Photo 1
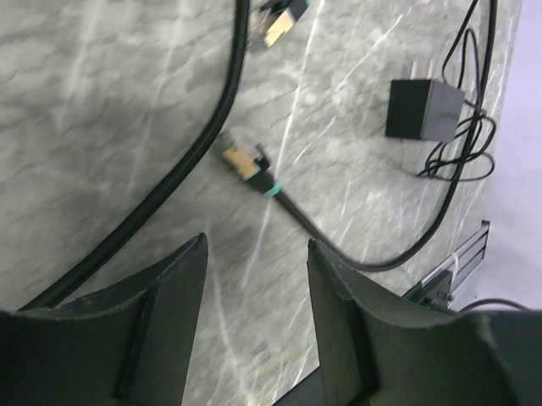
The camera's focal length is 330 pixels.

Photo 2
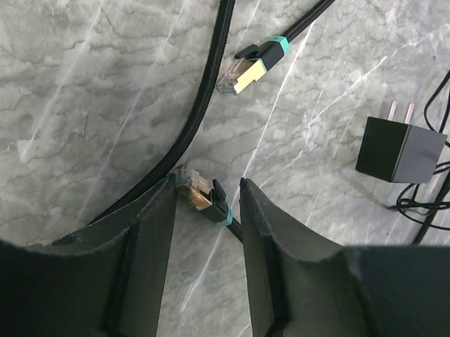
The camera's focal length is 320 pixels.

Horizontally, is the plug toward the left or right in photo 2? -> right
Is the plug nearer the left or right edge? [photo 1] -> right
